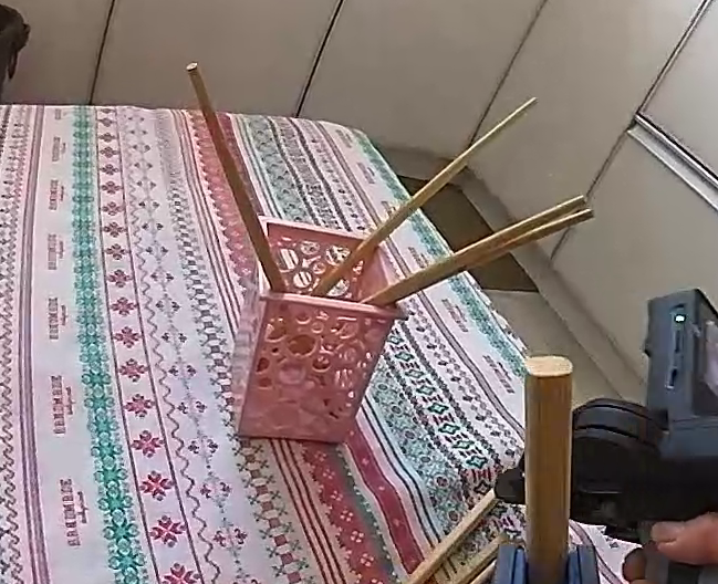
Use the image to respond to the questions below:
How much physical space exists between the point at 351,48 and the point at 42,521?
1.107 meters

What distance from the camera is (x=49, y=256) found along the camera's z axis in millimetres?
456

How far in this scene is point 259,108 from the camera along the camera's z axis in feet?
4.161

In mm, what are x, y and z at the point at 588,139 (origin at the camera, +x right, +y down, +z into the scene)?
(394, -281, 1156)

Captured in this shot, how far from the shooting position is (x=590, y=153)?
1148mm

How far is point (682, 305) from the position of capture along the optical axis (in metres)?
0.290

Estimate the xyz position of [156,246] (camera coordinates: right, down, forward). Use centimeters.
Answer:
(-15.4, -3.7, 49.9)

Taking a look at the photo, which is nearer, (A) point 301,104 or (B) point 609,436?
(B) point 609,436

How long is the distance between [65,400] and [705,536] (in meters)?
0.333

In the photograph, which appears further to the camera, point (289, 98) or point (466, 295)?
point (289, 98)

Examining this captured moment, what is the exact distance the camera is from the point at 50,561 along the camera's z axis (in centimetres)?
28.3

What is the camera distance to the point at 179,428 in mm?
376

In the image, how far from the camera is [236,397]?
0.388m

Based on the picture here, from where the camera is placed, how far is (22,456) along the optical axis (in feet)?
1.068

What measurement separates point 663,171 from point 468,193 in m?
0.565

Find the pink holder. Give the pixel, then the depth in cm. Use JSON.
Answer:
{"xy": [308, 364], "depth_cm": 35.9}

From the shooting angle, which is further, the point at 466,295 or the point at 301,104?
the point at 301,104

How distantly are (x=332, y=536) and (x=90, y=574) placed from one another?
0.131 metres
